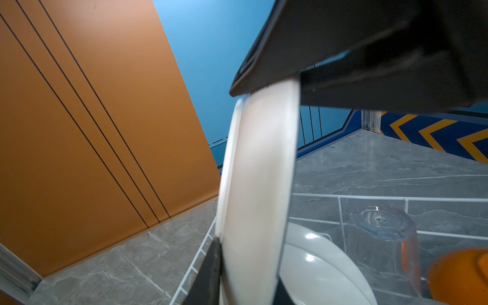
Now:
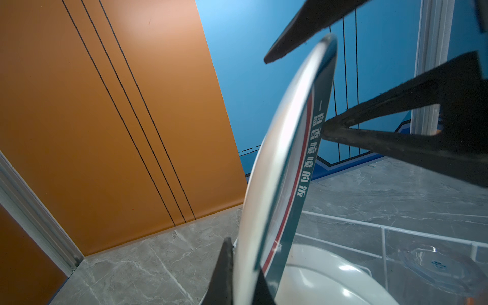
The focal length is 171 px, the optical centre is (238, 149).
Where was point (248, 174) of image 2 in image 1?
[220, 166]
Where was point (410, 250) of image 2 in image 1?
[360, 212]
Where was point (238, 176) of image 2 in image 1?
[211, 168]
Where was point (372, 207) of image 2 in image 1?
[333, 182]
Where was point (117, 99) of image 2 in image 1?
[64, 96]
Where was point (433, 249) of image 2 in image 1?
[376, 208]
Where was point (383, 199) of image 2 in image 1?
[342, 174]
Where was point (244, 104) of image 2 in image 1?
[210, 95]
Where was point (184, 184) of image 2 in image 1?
[154, 183]
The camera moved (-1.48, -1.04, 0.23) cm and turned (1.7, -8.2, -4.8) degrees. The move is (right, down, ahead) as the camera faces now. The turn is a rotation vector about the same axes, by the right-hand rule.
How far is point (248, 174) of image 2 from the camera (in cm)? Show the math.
Same point in image 1: (220, 166)
Lens distortion: small
Corrected for the turn = (220, 166) rotated by (-1.7, 8.2, 4.8) degrees = (243, 170)
Shift in x = 243 - 248 = -5 px, too small to triangulate
Estimated depth ≈ 55.9 cm
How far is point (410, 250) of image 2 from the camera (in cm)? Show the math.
Same point in image 1: (360, 212)
Lens distortion: small, but non-square pixels can throw off triangulation
Estimated depth ≈ 21.2 cm
